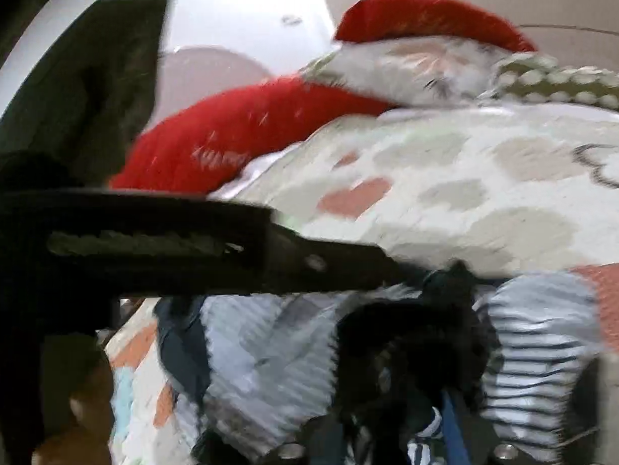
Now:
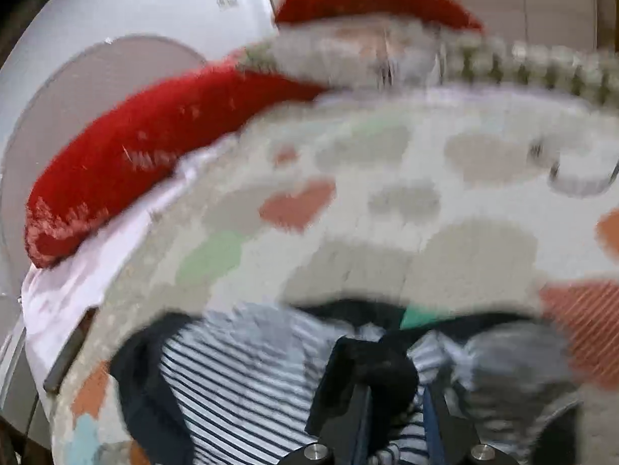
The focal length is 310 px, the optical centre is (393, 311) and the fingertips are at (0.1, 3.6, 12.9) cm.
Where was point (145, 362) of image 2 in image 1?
[188, 316]
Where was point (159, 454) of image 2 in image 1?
[190, 394]
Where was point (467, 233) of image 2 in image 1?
[510, 221]
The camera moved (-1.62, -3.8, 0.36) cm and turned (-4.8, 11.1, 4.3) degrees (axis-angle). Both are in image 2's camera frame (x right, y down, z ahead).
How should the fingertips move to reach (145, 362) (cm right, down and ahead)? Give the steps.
Same point in image 1: (188, 316)
Lens distortion: too large to triangulate
Estimated depth ≈ 16.3 cm
Right of the camera ≈ -17.4 cm
Down from the camera ≈ 3.6 cm
From the fingertips = (right, down, depth) - fingertips = (-17.4, 3.6, 16.3) - (0.1, 3.6, 12.9) = (-17.5, 0.0, 3.4) cm
Between the fingers? no
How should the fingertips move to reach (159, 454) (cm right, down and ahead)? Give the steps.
Same point in image 1: (190, 394)
Lens distortion: too large to triangulate
Estimated depth ≈ 14.3 cm
Right of the camera ≈ -15.3 cm
Down from the camera ≈ 9.3 cm
From the fingertips = (right, down, depth) - fingertips = (-15.3, 9.3, 14.3) - (0.1, 3.6, 12.9) = (-15.4, 5.7, 1.4) cm
Between the fingers? no
